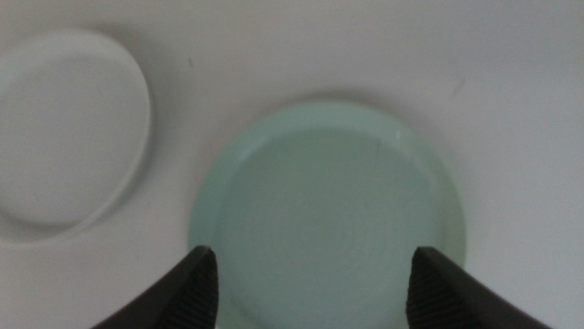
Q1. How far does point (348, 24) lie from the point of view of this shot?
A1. about 0.331 m

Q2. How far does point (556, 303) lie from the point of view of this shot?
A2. about 0.253 m

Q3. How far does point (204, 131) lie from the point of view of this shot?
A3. about 0.337 m

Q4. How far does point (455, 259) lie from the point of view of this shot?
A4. about 0.270 m

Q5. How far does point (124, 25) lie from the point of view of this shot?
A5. about 0.379 m

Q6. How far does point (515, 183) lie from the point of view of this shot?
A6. about 0.276 m

